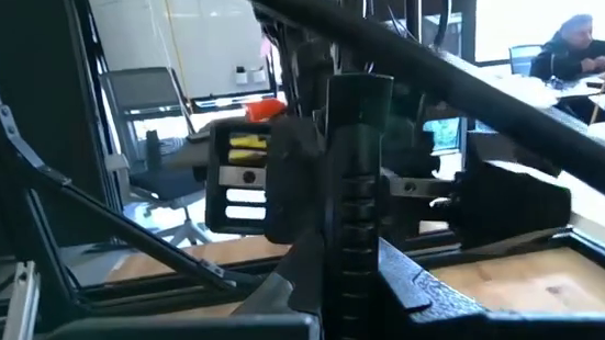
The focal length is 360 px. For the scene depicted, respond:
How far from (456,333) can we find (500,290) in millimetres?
485

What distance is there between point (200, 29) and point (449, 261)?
2253 millimetres

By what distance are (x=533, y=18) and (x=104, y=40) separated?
3.219m

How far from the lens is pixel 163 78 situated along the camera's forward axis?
7.561 feet

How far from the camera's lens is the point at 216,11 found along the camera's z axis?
2.279 m

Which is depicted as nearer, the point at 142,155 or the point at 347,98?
the point at 347,98

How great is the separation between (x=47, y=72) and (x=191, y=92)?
806 mm

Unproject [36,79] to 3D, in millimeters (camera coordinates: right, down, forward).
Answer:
(-1525, -519, 2051)

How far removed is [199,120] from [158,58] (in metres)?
0.472

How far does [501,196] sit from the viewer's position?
140mm

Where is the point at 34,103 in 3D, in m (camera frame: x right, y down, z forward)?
(-1.563, -0.387, 2.080)

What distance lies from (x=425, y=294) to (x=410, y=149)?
0.143 meters

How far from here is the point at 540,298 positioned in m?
0.422

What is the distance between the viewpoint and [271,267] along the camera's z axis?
528 mm

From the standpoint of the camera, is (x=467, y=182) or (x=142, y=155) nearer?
(x=467, y=182)

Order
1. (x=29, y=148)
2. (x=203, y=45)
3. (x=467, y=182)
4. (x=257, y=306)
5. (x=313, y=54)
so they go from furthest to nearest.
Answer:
(x=203, y=45)
(x=29, y=148)
(x=313, y=54)
(x=467, y=182)
(x=257, y=306)

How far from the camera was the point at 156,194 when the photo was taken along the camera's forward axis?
6.261 feet

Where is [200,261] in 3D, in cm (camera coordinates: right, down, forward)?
(-13.7, 12.3, 47.3)

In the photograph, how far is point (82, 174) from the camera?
2.202 meters

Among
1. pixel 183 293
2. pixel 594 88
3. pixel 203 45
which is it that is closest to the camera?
pixel 183 293

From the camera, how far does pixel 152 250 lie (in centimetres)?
45.2

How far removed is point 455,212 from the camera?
6.73 inches
